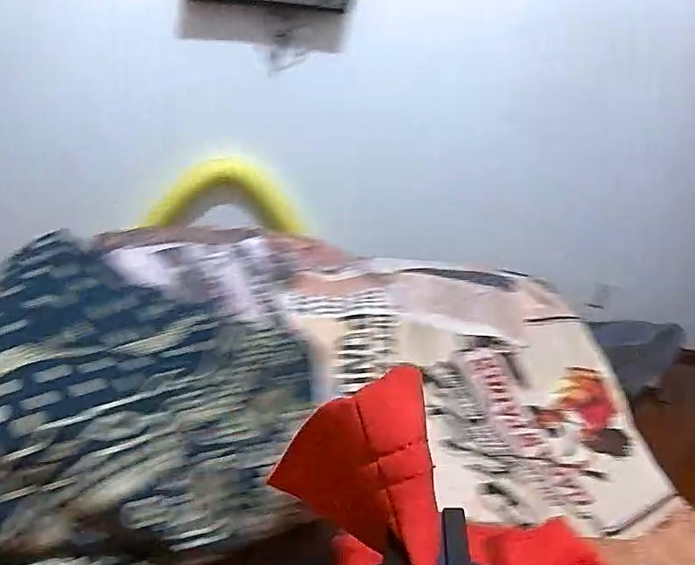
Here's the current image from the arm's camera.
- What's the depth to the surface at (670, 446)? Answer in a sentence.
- It's about 142 centimeters away.
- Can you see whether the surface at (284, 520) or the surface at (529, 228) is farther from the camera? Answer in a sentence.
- The surface at (529, 228) is further.
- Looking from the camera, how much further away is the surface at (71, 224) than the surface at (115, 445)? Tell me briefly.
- by 112 centimeters
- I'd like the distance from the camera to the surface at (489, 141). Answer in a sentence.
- That's 141 centimeters.
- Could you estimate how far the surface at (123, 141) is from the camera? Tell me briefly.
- Close to 126 centimeters.
